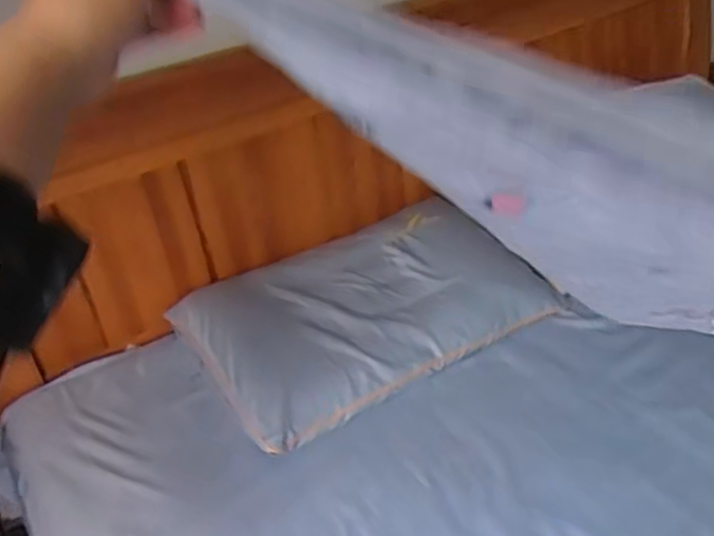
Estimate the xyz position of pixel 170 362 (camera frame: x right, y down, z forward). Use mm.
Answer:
(-324, 164, 1272)

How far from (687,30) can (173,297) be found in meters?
1.42

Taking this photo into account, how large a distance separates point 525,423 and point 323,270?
0.46m

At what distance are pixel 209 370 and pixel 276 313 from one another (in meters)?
0.15

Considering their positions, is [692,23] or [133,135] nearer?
[133,135]

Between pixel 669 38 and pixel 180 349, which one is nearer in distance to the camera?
pixel 180 349

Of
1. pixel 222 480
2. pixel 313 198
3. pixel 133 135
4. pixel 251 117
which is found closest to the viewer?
pixel 222 480

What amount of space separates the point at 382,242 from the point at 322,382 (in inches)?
14.47

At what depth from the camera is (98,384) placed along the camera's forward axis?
125.7cm

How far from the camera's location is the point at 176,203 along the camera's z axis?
1280 mm

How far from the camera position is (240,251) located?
1399 millimetres

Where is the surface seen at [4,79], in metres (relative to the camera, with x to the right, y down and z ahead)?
(-0.151, -0.081, 0.314)

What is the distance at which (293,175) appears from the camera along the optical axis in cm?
142.6

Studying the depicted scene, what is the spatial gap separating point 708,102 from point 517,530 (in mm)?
1090

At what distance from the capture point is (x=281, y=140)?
138.5 cm

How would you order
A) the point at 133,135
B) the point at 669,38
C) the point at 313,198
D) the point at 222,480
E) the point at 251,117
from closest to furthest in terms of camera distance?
the point at 222,480 → the point at 133,135 → the point at 251,117 → the point at 313,198 → the point at 669,38

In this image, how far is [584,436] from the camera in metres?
1.18

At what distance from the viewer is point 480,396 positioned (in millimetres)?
1230

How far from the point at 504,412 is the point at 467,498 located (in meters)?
0.18

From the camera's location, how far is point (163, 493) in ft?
3.46

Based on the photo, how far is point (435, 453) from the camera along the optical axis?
114.4 cm

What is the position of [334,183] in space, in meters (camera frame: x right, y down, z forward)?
(-0.046, -0.172, 1.487)
